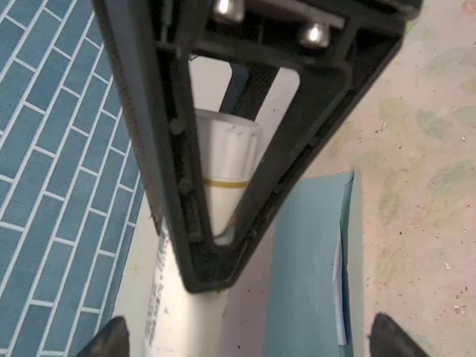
Prompt: What's the straight-line gap from fingertip to the white glue stick?
[a] 18 millimetres [b] 39 millimetres
Response: [a] 18 millimetres

